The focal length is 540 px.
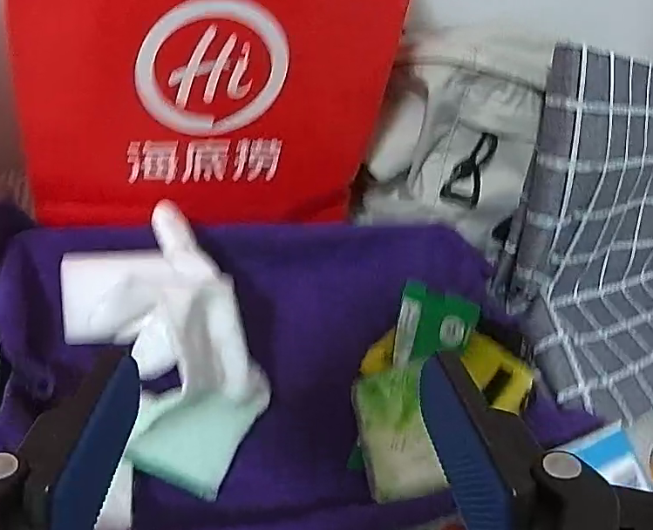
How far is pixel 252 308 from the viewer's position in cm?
36.5

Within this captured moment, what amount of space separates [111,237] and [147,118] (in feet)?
0.30

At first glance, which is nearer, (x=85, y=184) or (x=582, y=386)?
(x=85, y=184)

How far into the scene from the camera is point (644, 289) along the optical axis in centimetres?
48.1

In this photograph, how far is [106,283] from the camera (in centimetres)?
28.0

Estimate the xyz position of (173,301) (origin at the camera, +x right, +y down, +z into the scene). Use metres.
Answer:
(-0.075, 0.018, 0.256)

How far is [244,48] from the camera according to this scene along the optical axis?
272mm

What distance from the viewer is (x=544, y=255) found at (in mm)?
378

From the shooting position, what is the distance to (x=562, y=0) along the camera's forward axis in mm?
453

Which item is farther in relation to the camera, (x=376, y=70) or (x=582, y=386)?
(x=582, y=386)

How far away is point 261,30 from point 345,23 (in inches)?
1.92

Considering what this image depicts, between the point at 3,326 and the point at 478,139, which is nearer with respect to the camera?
the point at 3,326

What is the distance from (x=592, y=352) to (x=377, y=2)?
1.017 ft

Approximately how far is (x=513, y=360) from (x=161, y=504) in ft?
0.78

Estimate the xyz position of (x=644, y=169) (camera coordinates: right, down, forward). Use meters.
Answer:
(0.283, -0.078, 0.409)

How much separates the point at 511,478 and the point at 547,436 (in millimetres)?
275

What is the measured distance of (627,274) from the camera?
18.62 inches

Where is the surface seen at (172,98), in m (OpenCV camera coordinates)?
(-0.086, -0.093, 0.282)

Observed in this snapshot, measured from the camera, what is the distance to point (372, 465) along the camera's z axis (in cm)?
28.3

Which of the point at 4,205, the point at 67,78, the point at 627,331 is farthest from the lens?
the point at 627,331

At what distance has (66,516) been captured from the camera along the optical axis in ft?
0.23

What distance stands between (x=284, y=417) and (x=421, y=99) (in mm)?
240

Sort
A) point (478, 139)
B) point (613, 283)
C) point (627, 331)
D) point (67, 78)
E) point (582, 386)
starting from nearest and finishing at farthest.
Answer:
point (67, 78)
point (582, 386)
point (478, 139)
point (627, 331)
point (613, 283)
